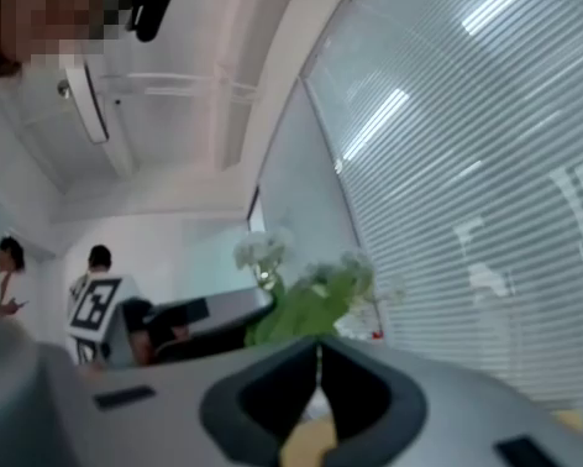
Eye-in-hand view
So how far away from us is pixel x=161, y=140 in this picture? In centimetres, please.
238.0
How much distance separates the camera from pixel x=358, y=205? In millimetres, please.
641
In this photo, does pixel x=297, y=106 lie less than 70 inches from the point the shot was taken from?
yes
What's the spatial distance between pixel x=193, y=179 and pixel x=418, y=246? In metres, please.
3.286
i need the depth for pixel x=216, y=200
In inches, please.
113.2
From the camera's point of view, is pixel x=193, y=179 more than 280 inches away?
no
